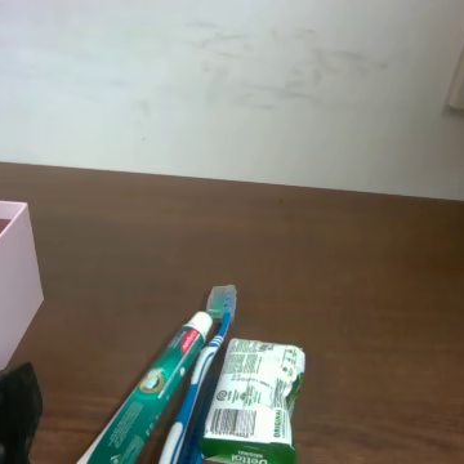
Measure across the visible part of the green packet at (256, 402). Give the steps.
Real size ≈ 4.9 cm
Edge pixels: (213, 399), (293, 406)
Size in pixels = √((293 - 213)² + (406 - 399)²) = 80 px
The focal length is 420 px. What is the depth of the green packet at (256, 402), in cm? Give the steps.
Distance from the camera = focal length · real size / size in pixels = 420 · 4.9 / 80 = 25.7 cm
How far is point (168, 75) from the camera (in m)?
0.55
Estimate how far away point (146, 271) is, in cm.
41.2
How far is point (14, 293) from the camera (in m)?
0.30
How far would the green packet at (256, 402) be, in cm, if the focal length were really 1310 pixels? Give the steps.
Distance from the camera = focal length · real size / size in pixels = 1310 · 4.9 / 80 = 80.2 cm
